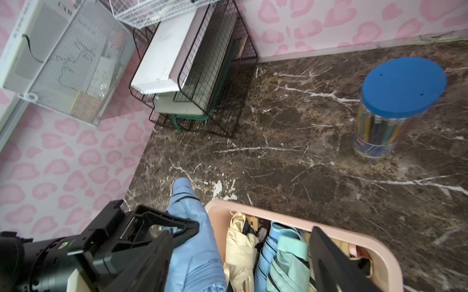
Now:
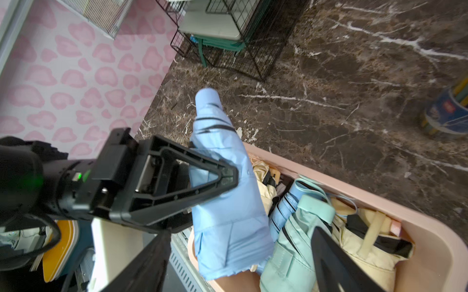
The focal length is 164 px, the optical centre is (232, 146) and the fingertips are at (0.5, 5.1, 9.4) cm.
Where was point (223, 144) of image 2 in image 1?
[189, 208]
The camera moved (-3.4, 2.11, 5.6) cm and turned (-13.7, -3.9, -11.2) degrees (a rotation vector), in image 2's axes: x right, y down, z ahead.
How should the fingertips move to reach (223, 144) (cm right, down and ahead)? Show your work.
Match in image 1: (189, 208)
Lens distortion: small
Without the rotation = (189, 208) rotated by (13.7, 3.9, 11.2) degrees = (196, 158)
Shift in x = 196 - 223 = -27 px
Pixels from centre = 196 - 232 = -36 px
Depth = (focal length · move right - pixels from centre · move ahead) / shift = (164 · (-3.4) - (-36) · 5.6) / (-27) = (-557.6 - (-201.6)) / (-27) = -356 / (-27) = 13.2 cm
Right of the camera = (x - centre x) · depth / focal length = (223 - 232) · 13.2 / 164 = -0.7 cm
Down from the camera = (y - centre y) · depth / focal length = (144 - 146) · 13.2 / 164 = -0.2 cm
From the fingertips = (right, down, depth) - fingertips = (-0.7, -0.2, 13.2) - (0.5, 5.1, 9.4) = (-1.2, -5.3, 3.8) cm
If I closed now, would that point be between the fingertips? no
